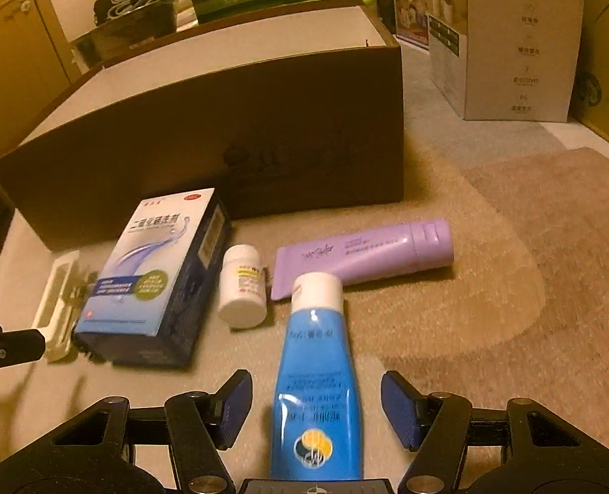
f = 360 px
Let me check the distance from the surface at <263, 280> to the surface at <411, 199>.
12.8 centimetres.
From the camera, how far is the surface at <411, 199>?
26.8 centimetres.
Can you tell how far the surface at <158, 273> is from the camera?
20.1 centimetres.
Between the surface at <416, 76> and the surface at <263, 280>, which is further from where the shot was taken?
The surface at <416, 76>.
Give me the depth of the surface at <336, 375>.
16.6 centimetres.
Which one is closer up, the surface at <322, 83> or the surface at <330, 181>?
The surface at <322, 83>.
Could you tell me how far apart the surface at <416, 76> and the surface at <158, 273> really are?
40.8 centimetres.
